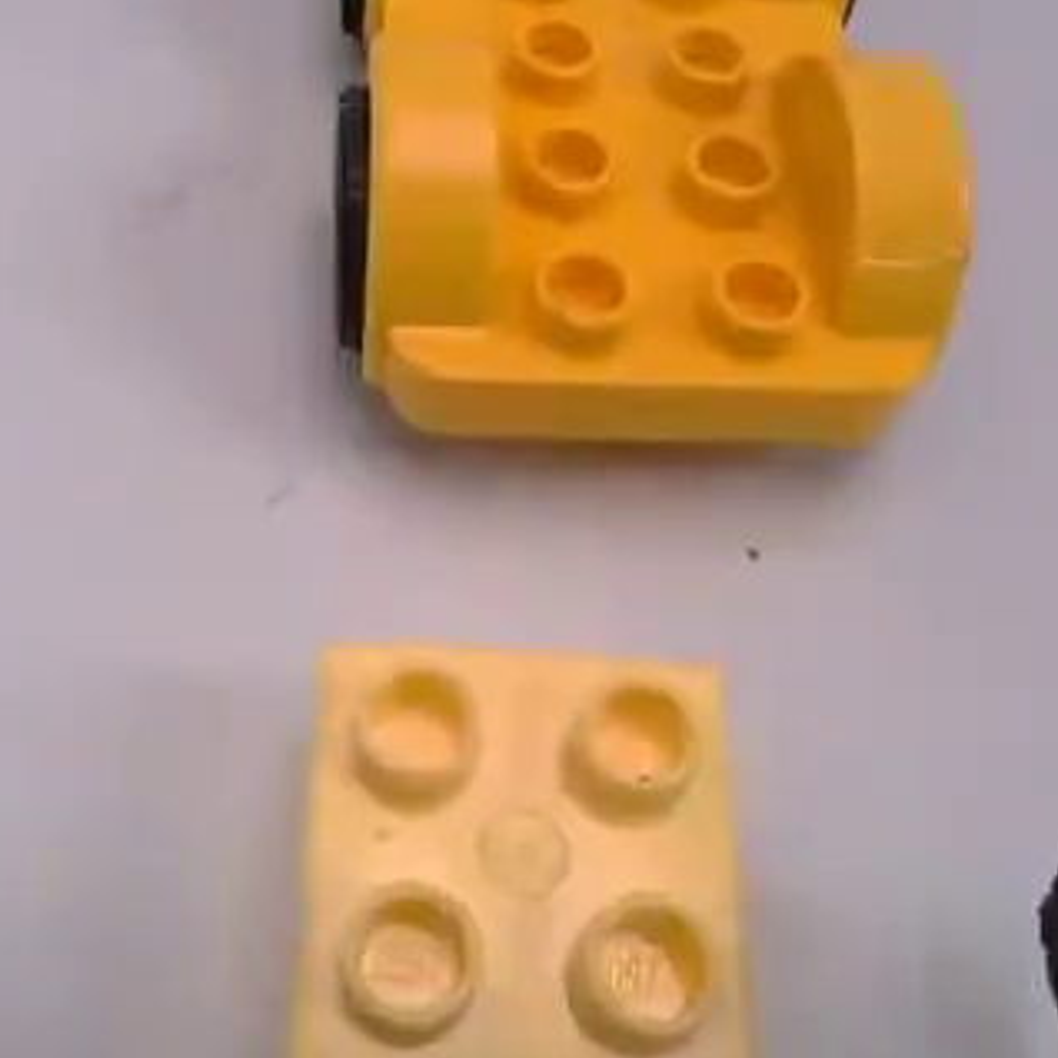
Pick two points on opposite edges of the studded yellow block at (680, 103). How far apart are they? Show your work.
Physical span ≈ 5.5 cm
Opposite edges: (372, 97), (954, 109)
Span in the image = √((954 - 372)² + (109 - 97)²) = 582 px
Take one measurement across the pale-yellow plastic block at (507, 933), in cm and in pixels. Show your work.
Physical span ≈ 3.1 cm
Opposite edges: (304, 933), (740, 933)
Span in the image = 740 - 304 = 436 px
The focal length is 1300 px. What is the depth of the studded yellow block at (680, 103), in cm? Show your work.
Distance = focal length · physical span / span in the image = 1300 · 5.5 / 582 = 12.3 cm
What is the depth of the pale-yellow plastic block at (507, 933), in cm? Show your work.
Distance = focal length · physical span / span in the image = 1300 · 3.1 / 436 = 9.2 cm
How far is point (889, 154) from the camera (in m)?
0.119
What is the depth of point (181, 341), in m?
0.141
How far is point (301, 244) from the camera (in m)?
0.150
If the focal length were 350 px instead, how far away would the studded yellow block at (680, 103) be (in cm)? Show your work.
Distance = focal length · physical span / span in the image = 350 · 5.5 / 582 = 3.3 cm
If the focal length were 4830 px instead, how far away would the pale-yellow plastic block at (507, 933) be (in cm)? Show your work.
Distance = focal length · physical span / span in the image = 4830 · 3.1 / 436 = 34.3 cm
